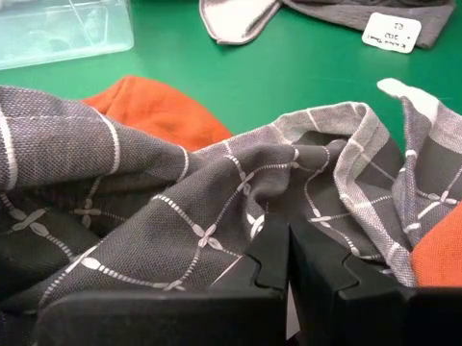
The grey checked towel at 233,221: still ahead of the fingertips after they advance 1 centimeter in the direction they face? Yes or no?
Yes.
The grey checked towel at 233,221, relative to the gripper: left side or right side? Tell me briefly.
Left, I think.
